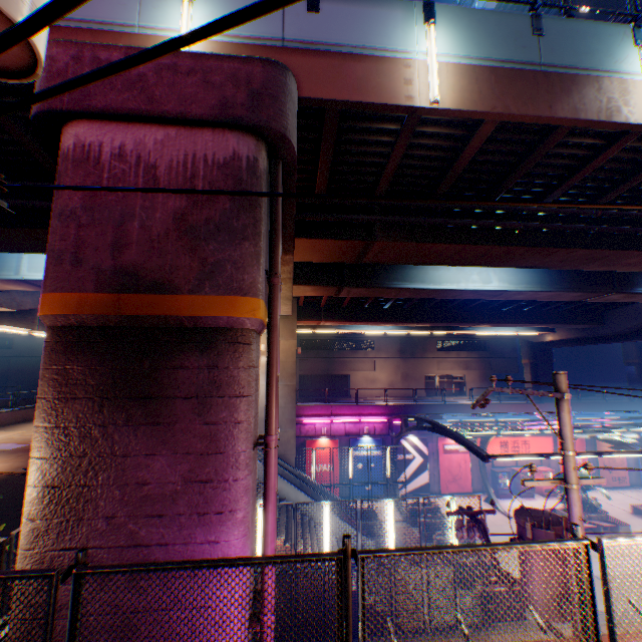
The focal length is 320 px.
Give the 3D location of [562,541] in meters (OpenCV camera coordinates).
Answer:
(2.42, 2.21, 3.22)

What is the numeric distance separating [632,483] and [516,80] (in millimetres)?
35765

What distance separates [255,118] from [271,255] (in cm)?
223

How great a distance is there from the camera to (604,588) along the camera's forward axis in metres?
3.22

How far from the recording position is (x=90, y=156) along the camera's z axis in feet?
16.5

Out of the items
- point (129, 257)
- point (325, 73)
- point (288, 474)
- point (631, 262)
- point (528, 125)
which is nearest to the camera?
point (129, 257)

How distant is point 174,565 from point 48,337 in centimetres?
379

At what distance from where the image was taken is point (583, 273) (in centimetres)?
1645

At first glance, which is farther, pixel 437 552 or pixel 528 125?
pixel 528 125

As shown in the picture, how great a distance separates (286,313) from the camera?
1748 cm

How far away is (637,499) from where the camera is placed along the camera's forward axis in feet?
81.8

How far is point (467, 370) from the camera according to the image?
161 feet

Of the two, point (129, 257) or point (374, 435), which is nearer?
point (129, 257)

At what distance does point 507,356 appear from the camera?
4988 cm

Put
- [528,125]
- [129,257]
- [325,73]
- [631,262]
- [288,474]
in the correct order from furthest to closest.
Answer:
[288,474], [631,262], [528,125], [325,73], [129,257]

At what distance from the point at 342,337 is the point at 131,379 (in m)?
43.6

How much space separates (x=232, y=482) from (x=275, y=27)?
8509mm

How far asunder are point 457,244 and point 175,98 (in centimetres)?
832

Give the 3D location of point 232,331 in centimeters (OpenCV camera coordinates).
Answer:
(-136, 16, 491)

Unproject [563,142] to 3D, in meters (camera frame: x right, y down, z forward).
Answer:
(6.02, -4.43, 7.98)

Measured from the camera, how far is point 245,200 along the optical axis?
17.1ft

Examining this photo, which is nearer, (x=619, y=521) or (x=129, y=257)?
(x=129, y=257)

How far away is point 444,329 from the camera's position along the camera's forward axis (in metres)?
32.7
